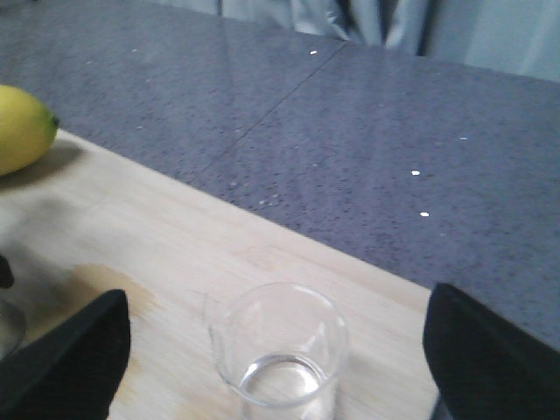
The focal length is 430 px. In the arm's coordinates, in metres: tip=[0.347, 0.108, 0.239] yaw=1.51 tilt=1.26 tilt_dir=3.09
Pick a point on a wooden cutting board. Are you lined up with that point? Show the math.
Wooden cutting board: at (94, 222)
Spot straight below the gripper: (294, 413)
Error right in the image ≈ -0.130 m
Error up in the image ≈ 0.149 m
Image right, in the arm's axes = (cos(yaw), sin(yaw)) = (cos(1.51), sin(1.51)) = (0.061, 0.998)
Image up, in the arm's axes = (-sin(yaw), cos(yaw)) = (-0.998, 0.061)
Move = error right * image right + error up * image up = -0.130 * (0.061, 0.998) + 0.149 * (-0.998, 0.061) = (-0.157, -0.121) m
Target = tip + move = (0.347, 0.108) + (-0.157, -0.121) = (0.190, -0.013) m
Distance to move = sqrt((-0.157)^2 + (-0.121)^2) = 0.198 m
Lined up (within 0.02 m)? 0.198 >= 0.02, so no
